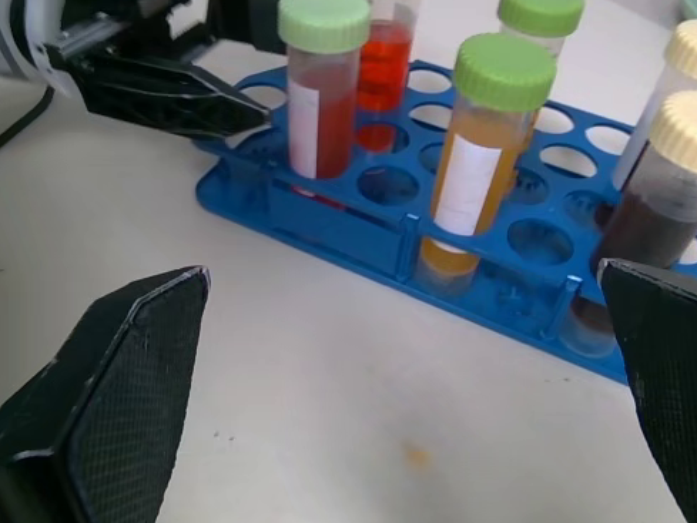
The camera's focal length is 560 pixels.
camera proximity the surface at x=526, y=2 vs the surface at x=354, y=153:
the surface at x=526, y=2
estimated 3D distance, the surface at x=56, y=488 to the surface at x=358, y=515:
16.5 centimeters
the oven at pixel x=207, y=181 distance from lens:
can't see any oven
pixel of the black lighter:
no black lighter in view
